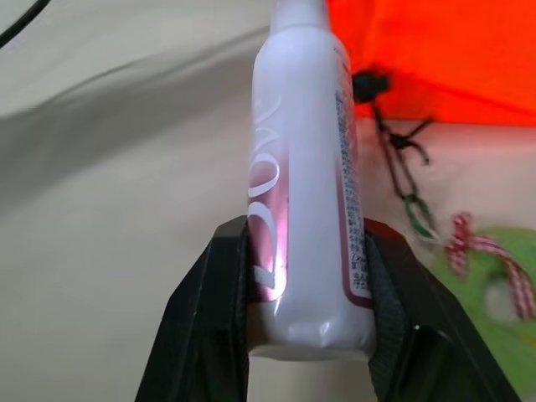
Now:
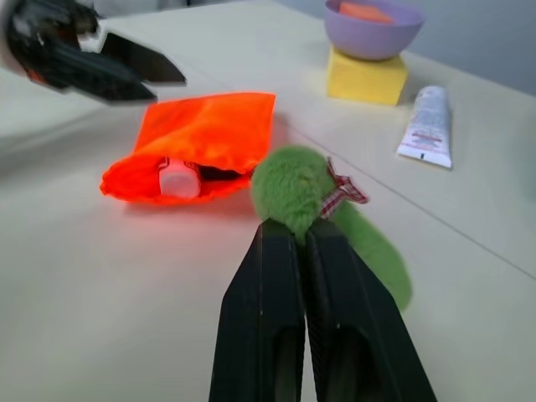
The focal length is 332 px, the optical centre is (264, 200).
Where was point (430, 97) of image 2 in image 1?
out of view
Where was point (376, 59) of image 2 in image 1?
out of view
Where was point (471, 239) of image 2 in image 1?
out of view
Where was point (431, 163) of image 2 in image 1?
out of view
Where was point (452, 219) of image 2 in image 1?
out of view
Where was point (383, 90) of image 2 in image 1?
out of view
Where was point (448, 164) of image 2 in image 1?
out of view
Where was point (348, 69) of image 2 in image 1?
out of view
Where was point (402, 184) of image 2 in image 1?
out of view
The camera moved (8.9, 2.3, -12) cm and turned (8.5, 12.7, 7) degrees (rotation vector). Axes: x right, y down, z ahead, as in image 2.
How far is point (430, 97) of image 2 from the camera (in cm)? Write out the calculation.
Match in image 1: out of view, so can't triangulate
Depth ≈ 42.8 cm
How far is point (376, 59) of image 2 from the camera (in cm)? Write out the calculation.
Match in image 1: out of view, so can't triangulate
Depth ≈ 42.8 cm
